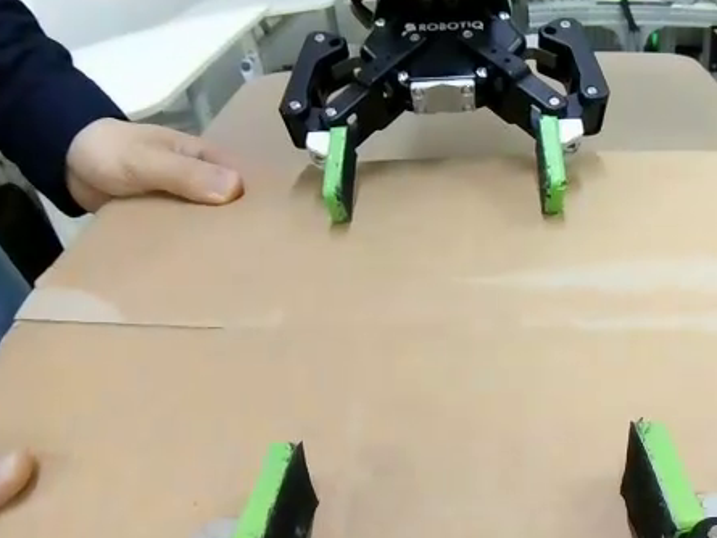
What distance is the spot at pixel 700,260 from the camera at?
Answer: It's 19.8 centimeters away.
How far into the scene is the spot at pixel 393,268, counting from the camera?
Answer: Roughly 22.6 centimeters.
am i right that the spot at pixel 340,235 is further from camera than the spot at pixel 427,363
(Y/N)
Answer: Y
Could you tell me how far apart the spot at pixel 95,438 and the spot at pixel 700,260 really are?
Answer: Somewhere around 23.0 centimeters.
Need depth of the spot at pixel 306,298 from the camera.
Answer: It's about 22.0 centimeters away.
